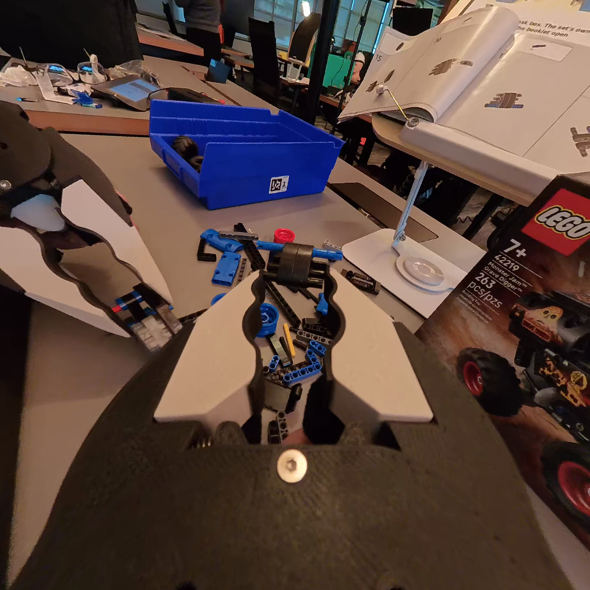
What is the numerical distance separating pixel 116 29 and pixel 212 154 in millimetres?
829

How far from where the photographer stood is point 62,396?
184mm

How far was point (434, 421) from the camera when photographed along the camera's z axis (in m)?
0.06

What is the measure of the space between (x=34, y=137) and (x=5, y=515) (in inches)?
8.67

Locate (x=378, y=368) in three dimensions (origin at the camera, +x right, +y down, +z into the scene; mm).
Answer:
(25, 22, 75)

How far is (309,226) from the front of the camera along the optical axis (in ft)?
1.41

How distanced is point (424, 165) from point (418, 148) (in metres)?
0.03

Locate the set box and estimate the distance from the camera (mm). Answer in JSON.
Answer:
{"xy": [526, 319], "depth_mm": 176}

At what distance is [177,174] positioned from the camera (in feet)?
1.34

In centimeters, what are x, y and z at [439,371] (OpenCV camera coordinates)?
(4.3, 2.3, 7.4)

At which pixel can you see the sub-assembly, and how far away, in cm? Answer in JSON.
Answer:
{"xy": [153, 325], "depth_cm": 18.2}

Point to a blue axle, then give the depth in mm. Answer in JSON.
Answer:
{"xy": [328, 254], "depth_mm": 136}

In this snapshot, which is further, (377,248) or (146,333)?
(377,248)

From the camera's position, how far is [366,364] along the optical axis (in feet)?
0.25

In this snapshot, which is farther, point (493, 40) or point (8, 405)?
point (493, 40)

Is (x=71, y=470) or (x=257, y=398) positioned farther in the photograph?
(x=257, y=398)

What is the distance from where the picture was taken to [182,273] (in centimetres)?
29.6

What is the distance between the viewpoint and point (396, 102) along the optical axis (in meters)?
0.29

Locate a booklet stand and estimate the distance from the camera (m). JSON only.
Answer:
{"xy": [415, 265], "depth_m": 0.386}

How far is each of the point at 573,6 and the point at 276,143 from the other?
344mm

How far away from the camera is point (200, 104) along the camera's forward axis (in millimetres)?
467

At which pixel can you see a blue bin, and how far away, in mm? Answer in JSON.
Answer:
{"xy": [255, 178], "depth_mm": 411}
